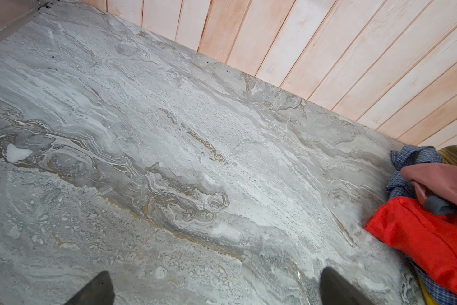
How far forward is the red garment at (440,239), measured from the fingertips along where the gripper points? roughly 13.1 centimeters
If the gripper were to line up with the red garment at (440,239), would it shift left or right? right
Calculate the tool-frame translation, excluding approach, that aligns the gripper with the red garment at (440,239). 28.8 centimeters right and 11.5 centimeters down
